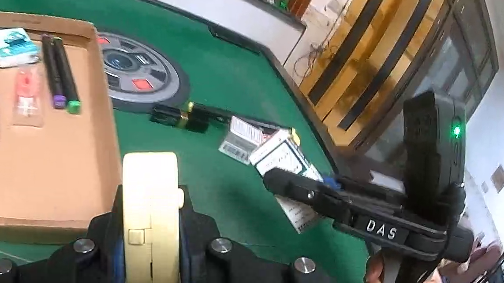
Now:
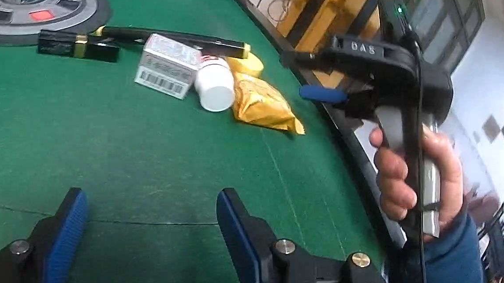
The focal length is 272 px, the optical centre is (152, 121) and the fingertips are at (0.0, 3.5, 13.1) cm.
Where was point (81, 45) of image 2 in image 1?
[184, 120]
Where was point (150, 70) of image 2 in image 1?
[231, 144]
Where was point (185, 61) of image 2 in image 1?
[254, 140]
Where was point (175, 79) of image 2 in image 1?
[246, 151]
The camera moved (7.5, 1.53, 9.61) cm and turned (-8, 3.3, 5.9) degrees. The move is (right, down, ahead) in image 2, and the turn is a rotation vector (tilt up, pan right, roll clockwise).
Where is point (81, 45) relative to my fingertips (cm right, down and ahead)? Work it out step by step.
Same point in image 1: (184, 120)
Lens distortion: small
With the camera's turn undone = (184, 120) rotated by (8, -3.3, -5.9) degrees = (166, 79)
Shift in x = 166 - 81 = 85 px
Pixels from centre = 166 - 152 = 14 px
Depth = (focal length × move right - pixels from centre × move ahead) / shift = (272 × 7.5 - 14 × 9.61) / 85 = (2040 - 134.54) / 85 = 1905.46 / 85 = 22.4 cm
Right of the camera ≈ -6.2 cm
Down from the camera ≈ -6.6 cm
From the fingertips = (right, down, depth) - fingertips = (-6.2, -6.6, 22.4) - (0.0, 3.5, 13.1) = (-6.2, -10.1, 9.3) cm
Is that point where the fingertips would close? no
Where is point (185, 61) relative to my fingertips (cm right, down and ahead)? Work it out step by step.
Same point in image 1: (254, 140)
Lens distortion: too large to triangulate
Depth by eye ≈ 20.6 cm
Right of the camera ≈ 2.6 cm
Down from the camera ≈ -4.7 cm
From the fingertips = (right, down, depth) - fingertips = (2.6, -4.7, 20.6) - (0.0, 3.5, 13.1) = (2.6, -8.2, 7.5) cm
Is that point where the fingertips would close? no
